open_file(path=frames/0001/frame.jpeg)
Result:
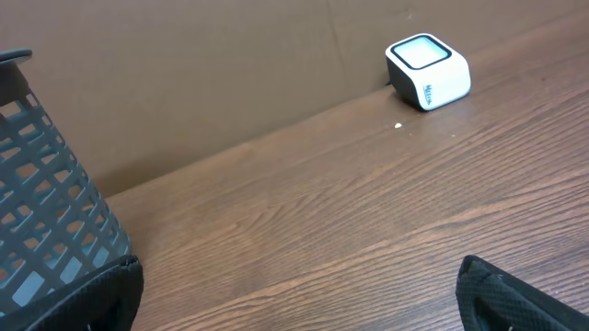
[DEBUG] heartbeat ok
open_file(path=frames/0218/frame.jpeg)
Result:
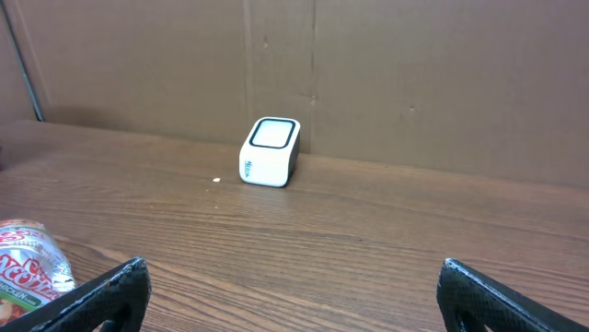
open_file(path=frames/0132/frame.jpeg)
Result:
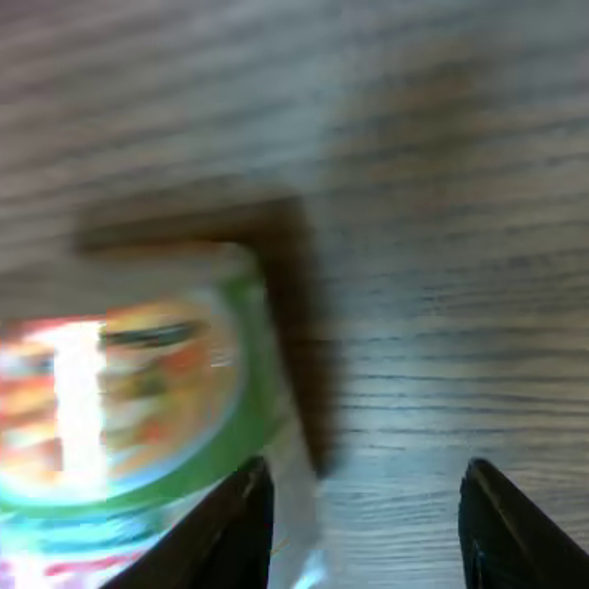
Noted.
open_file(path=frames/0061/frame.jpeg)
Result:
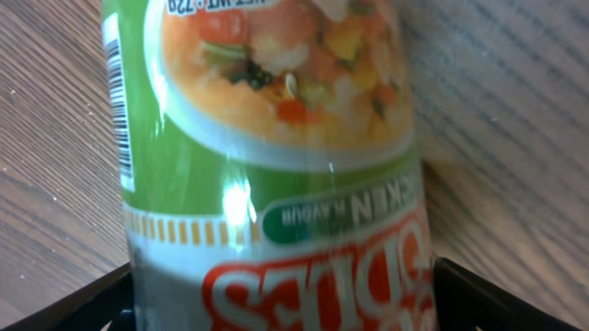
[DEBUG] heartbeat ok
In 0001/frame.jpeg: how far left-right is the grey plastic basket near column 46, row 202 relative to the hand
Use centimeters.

Approximately 21.7 cm left.

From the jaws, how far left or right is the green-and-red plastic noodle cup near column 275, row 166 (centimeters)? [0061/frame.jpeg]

Probably 0.3 cm left.

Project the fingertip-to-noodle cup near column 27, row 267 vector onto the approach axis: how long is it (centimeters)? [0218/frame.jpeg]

About 10.8 cm along the axis.

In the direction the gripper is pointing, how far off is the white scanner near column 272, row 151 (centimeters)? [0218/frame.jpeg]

Around 40.0 cm forward.

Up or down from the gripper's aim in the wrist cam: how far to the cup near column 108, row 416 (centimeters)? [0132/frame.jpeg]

You need 0.2 cm up.

